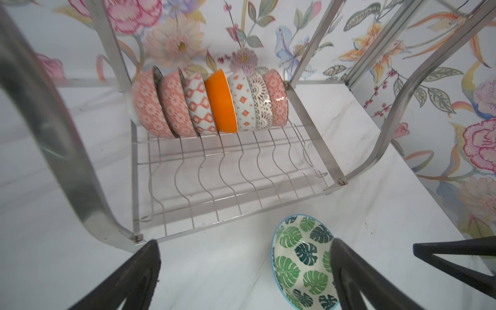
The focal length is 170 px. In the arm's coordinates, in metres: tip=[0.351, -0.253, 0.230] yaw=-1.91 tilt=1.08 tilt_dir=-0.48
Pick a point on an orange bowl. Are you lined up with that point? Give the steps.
Orange bowl: pixel (216, 83)
Where the gripper would land if lowered vertically: (210, 267)
Error right in the image ≈ -0.029 m (measured parallel to the ground, though from here the point appears right of the landing spot)
Error up in the image ≈ 0.238 m
Image right, in the arm's axes = (cos(yaw), sin(yaw)) = (cos(-1.91), sin(-1.91)) = (-0.333, -0.943)
Image up, in the arm's axes = (-sin(yaw), cos(yaw)) = (0.943, -0.333)
Move = error right × image right + error up × image up = -0.029 × (-0.333, -0.943) + 0.238 × (0.943, -0.333) = (0.234, -0.052) m
Goal = tip + move = (0.351, -0.253) + (0.234, -0.052) = (0.585, -0.305) m
Length of the move = √(0.234² + (-0.052)²) = 0.240 m
Lined up (within 0.02 m)? 0.240 ≥ 0.02, so no
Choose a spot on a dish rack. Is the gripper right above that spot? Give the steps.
Dish rack: pixel (204, 181)
Where the gripper would land if lowered vertically: (210, 267)
Error right in the image ≈ -0.027 m
Error up in the image ≈ 0.133 m
Image right, in the arm's axes = (cos(yaw), sin(yaw)) = (cos(-1.91), sin(-1.91)) = (-0.333, -0.943)
Image up, in the arm's axes = (-sin(yaw), cos(yaw)) = (0.943, -0.333)
Move = error right × image right + error up × image up = -0.027 × (-0.333, -0.943) + 0.133 × (0.943, -0.333) = (0.134, -0.019) m
Goal = tip + move = (0.351, -0.253) + (0.134, -0.019) = (0.485, -0.272) m
Length of the move = √(0.134² + (-0.019)²) = 0.135 m
Lined up (within 0.02 m)? 0.135 ≥ 0.02, so no
